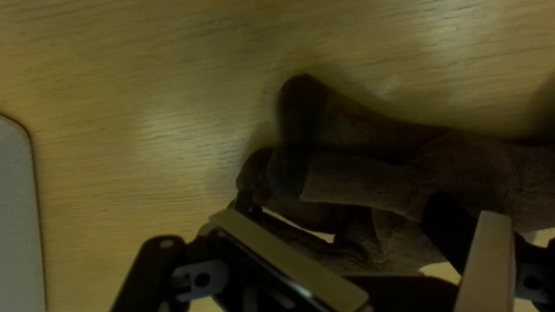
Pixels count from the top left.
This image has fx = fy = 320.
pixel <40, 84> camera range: 6.7 inches.
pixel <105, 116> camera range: 7.1 inches.
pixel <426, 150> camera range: 6.1 inches.
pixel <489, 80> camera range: 5.7 inches.
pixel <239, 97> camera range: 6.4 inches.
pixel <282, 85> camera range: 6.2 inches.
